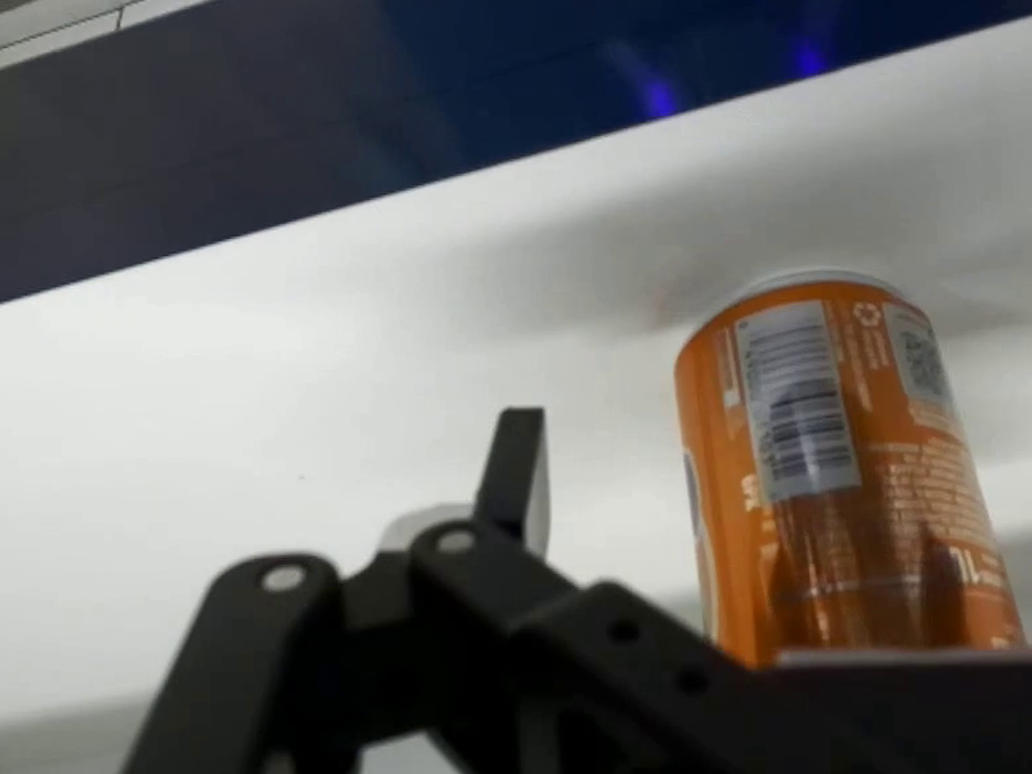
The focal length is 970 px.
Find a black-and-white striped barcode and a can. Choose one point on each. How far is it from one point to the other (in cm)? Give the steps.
Black-and-white striped barcode: at (796, 401), depth ≈ 18.3 cm
Can: at (851, 475), depth ≈ 17.3 cm
Offset across the image ≈ 1.5 cm
Depth offset = 18.3 − 17.3 = 1.0 cm
Distance = √(offset across the image² + depth offset²) = √(1.5² + 1.0²) = 1.8 cm
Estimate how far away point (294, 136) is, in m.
0.185
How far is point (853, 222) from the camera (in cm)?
18.6
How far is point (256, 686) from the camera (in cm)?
8.9
